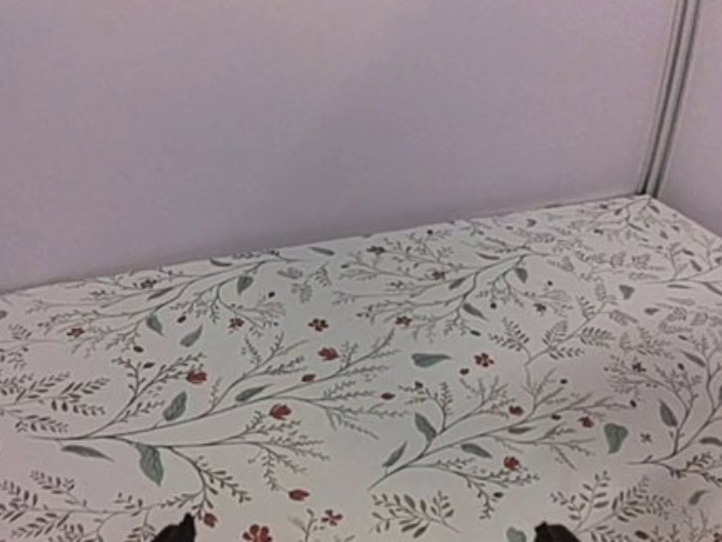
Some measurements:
the point at (187, 20) depth from viewpoint: 18 inches
the point at (434, 160) depth: 26 inches
measured depth of the point at (292, 139): 22 inches
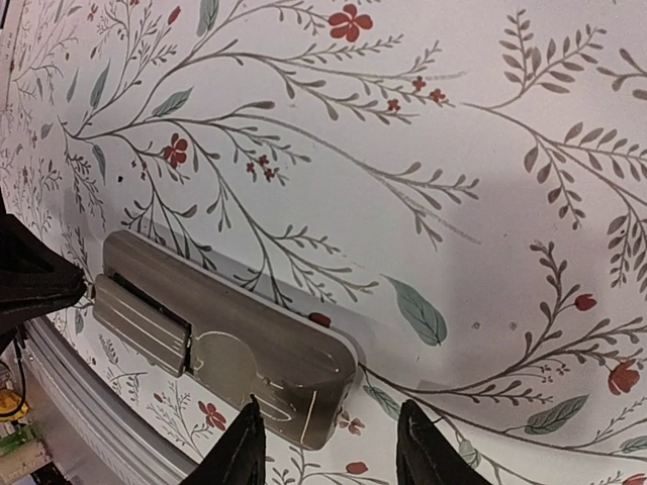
the point at (187, 446) depth from viewpoint: 7 inches
the point at (336, 469) depth: 5 inches
measured depth of the point at (598, 117): 3 inches
